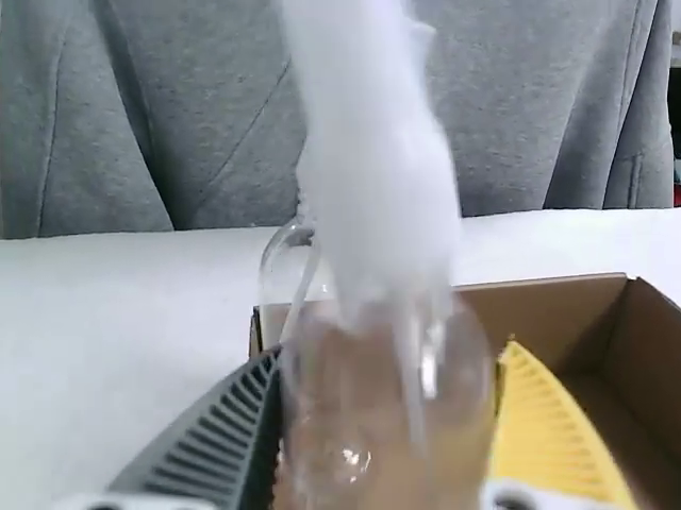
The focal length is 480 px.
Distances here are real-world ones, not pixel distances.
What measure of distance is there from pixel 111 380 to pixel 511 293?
171mm

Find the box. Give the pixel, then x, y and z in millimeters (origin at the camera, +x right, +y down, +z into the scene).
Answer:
[596, 307], at (104, 21, 196)

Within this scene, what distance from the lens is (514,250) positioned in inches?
12.72

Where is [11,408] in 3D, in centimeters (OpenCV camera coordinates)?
(-13.3, 6.1, 19.3)

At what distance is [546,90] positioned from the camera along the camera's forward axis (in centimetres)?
34.7

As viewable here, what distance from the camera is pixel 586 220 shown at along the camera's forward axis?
367 millimetres

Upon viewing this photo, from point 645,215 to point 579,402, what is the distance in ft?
0.805

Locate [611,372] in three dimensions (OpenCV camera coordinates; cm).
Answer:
(11.5, 4.9, 20.5)

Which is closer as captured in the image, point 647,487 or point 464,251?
point 647,487

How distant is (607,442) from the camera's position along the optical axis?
185 mm

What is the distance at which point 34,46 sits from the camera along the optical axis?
0.962ft

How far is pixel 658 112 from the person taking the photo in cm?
39.4

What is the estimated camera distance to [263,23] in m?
0.296

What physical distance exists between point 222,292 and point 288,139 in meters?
0.124

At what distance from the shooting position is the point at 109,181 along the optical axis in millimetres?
328

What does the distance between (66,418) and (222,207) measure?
194mm

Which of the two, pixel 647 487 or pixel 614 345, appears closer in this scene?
pixel 647 487

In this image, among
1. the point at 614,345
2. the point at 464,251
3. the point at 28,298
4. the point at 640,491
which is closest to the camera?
the point at 640,491

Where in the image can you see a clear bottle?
(371,436)
